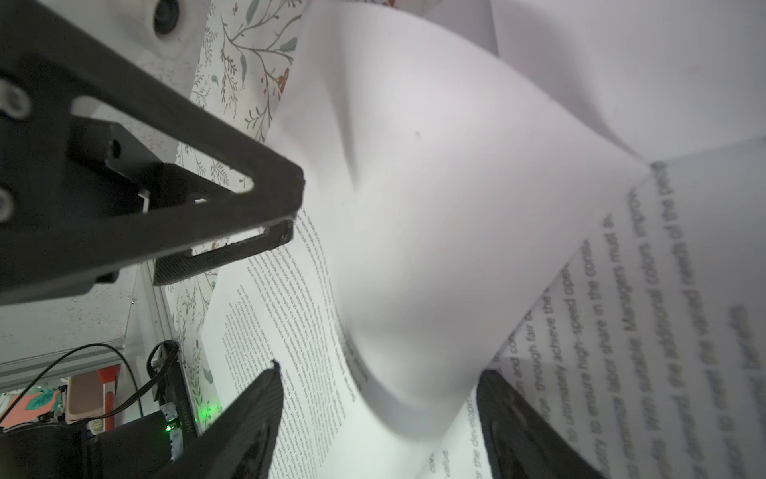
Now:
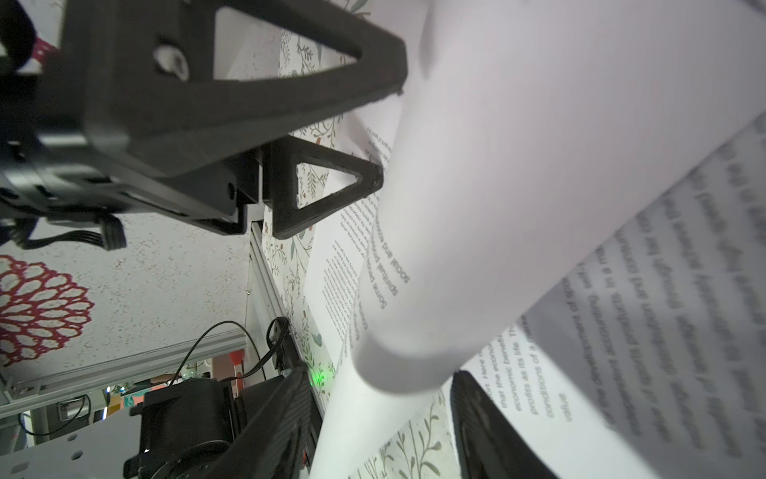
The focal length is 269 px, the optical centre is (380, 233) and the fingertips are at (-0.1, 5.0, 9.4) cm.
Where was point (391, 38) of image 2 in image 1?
[289, 166]
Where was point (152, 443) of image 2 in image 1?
out of view
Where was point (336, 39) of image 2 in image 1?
[230, 162]
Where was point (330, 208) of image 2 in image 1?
[229, 259]
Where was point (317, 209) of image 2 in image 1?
[212, 261]
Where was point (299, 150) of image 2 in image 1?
[197, 190]
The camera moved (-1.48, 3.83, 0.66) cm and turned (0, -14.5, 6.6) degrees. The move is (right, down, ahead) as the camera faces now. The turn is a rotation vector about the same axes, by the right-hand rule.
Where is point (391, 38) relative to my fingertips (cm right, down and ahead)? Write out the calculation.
In image 1: (289, 166)
Lens distortion: small
Without the rotation = (289, 166) rotated by (0, 14.5, -6.6) degrees = (354, 176)
Disparity in y = 176 − 38 = 138 px
Pixels from centre = 176 − 233 = -57 px
Depth = (focal length × move down − pixels from centre × move ahead) / disparity = (269 × 3.83 − (-57) × 0.66) / 138 = (1030.27 − (-37.62)) / 138 = 1067.89 / 138 = 7.7 cm
Right of the camera ≈ 0.3 cm
Down from the camera ≈ -5.3 cm
Offset = (right, down, depth) − fingertips = (0.3, -5.3, 7.7) − (-0.1, 5.0, 9.4) = (0.4, -10.3, -1.7) cm
Would the fingertips close on that exact spot? no
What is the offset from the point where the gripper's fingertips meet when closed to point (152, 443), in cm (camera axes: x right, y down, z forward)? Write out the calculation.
In image 1: out of view, so can't triangulate
Estimated depth ≈ 21.1 cm
Right of the camera ≈ -18.0 cm
Down from the camera ≈ 15.5 cm
Offset = (right, down, depth) − fingertips = (-18.0, 15.5, 21.1) − (-0.1, 5.0, 9.4) = (-17.9, 10.5, 11.7) cm
Would the fingertips close on that exact spot? no
